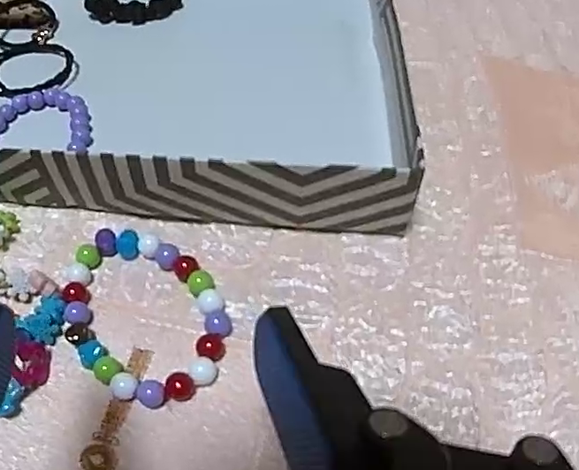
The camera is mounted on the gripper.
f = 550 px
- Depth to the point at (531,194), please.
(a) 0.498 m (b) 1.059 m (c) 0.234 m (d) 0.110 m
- c
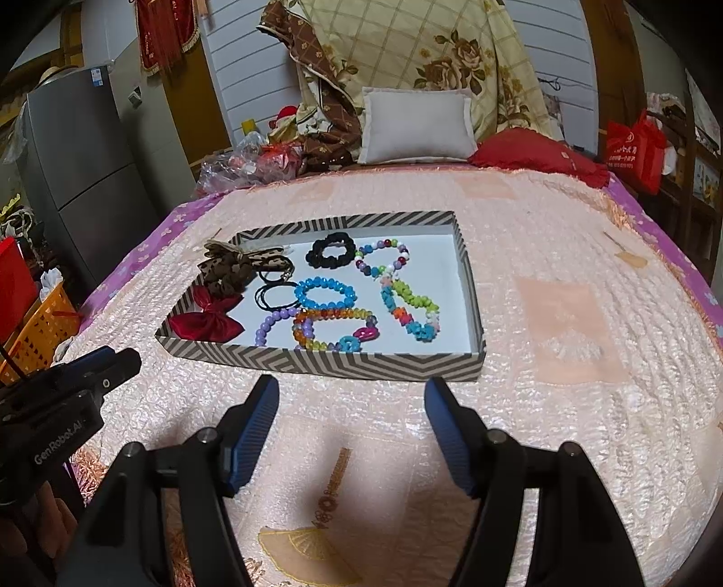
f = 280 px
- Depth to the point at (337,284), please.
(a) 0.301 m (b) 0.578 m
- a
